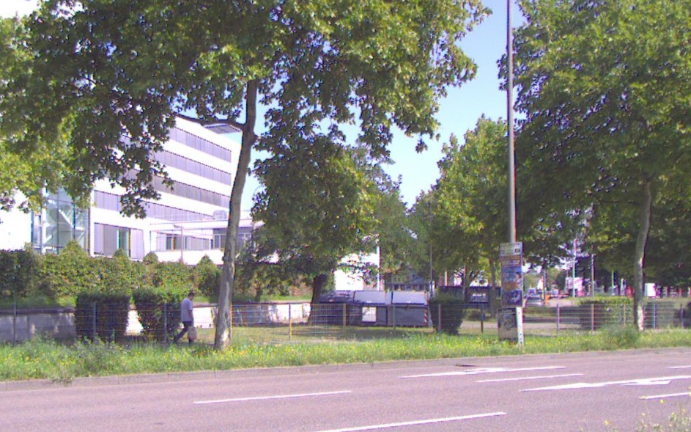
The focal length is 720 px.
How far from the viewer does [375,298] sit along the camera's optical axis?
41.3 metres

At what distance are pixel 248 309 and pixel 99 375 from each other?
97.6 ft

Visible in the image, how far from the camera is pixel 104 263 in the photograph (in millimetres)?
29412

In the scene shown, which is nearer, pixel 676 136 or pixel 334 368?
pixel 334 368

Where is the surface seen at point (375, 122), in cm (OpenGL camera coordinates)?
(61, 204, -1723)

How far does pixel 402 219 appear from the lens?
36247mm

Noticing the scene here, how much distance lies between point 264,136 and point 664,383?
9.07 metres

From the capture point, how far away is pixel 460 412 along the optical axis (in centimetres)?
886

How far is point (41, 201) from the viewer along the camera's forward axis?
125ft

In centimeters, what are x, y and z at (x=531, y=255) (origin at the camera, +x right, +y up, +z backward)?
(1275, -280, -5422)

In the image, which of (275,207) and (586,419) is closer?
(586,419)

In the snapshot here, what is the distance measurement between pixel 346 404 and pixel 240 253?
28.5m

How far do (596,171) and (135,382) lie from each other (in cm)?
2112

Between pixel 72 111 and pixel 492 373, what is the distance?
37.9 ft

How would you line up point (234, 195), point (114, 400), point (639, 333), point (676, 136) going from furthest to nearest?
point (639, 333)
point (676, 136)
point (234, 195)
point (114, 400)

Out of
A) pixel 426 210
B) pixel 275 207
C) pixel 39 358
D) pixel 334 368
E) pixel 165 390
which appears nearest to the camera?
pixel 165 390

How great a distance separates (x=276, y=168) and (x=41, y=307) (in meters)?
10.5

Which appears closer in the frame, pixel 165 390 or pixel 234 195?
pixel 165 390

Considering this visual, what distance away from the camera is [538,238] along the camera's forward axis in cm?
5362

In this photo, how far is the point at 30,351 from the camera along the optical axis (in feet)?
41.8

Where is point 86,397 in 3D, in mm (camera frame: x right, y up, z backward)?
(-3607, -2436, -9532)

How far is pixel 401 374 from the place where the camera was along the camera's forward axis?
13373mm

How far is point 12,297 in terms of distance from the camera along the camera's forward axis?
23.2 meters
